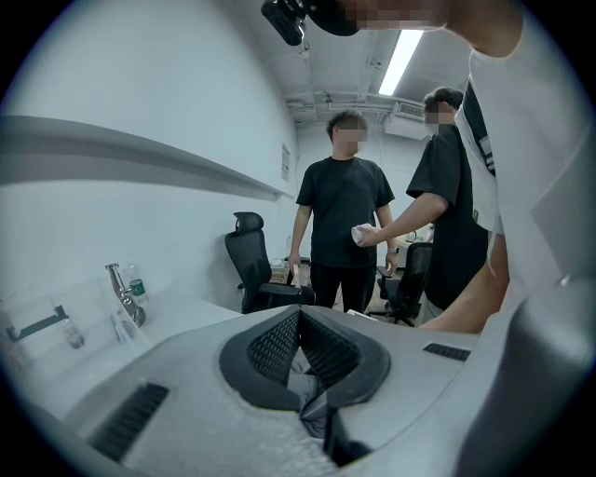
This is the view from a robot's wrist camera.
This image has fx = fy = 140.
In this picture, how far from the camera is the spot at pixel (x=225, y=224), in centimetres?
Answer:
106.6 centimetres
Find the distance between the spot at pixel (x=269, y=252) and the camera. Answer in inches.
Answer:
71.0 inches
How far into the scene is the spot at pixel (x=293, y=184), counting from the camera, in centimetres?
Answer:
225.2 centimetres
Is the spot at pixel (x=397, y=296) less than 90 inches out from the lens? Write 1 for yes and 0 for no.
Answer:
1
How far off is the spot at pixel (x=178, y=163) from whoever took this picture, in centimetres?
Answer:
60.0 centimetres
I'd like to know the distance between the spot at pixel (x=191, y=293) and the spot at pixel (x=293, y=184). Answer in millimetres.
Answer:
2041 millimetres
